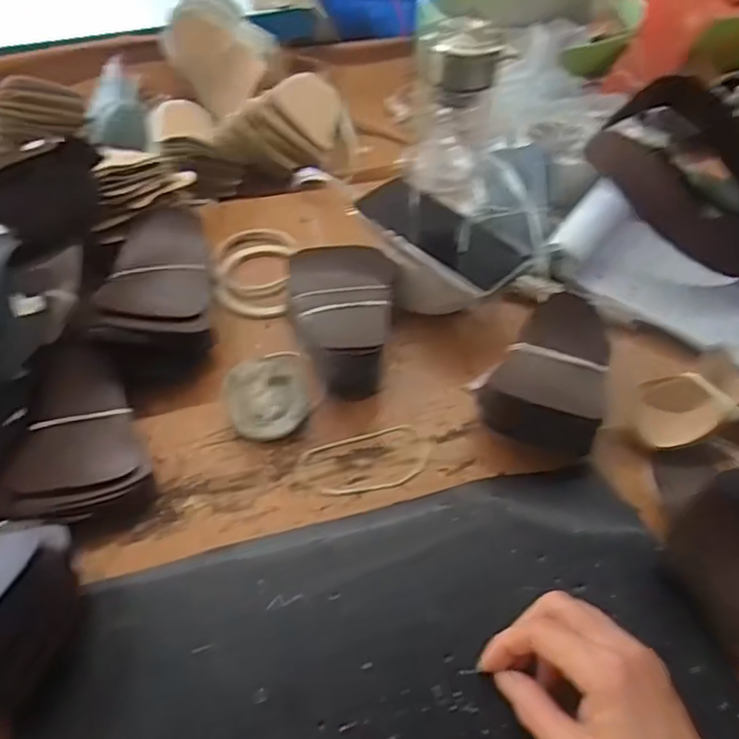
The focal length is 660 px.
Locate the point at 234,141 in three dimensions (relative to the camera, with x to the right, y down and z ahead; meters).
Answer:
(-0.152, -0.255, 0.739)

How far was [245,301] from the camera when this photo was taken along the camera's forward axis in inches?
24.46

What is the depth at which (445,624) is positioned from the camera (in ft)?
1.338

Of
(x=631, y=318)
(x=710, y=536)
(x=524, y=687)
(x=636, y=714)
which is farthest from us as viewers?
(x=631, y=318)

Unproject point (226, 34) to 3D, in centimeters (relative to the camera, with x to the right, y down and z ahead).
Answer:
(-16.5, -38.6, 76.3)

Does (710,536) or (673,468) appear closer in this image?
(710,536)

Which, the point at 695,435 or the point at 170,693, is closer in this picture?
the point at 170,693

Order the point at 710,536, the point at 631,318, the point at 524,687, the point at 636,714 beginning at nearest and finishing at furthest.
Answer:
the point at 636,714 < the point at 524,687 < the point at 710,536 < the point at 631,318

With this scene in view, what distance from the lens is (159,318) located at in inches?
21.13

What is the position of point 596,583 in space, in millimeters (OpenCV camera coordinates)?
(147, 139, 429)

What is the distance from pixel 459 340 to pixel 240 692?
0.336 metres

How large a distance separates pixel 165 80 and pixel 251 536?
1.830 ft

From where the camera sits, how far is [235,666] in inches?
15.41

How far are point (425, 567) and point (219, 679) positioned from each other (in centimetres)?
14.1

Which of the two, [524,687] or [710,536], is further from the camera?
[710,536]

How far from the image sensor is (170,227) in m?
0.602

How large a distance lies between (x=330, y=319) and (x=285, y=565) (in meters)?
0.195

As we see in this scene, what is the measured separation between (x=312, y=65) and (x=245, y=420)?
2.068 ft

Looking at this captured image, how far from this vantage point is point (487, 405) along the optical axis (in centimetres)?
51.4

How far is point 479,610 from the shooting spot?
414mm

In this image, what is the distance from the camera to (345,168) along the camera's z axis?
80.1cm

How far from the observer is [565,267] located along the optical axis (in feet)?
1.987

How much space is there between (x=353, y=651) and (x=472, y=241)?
0.449m
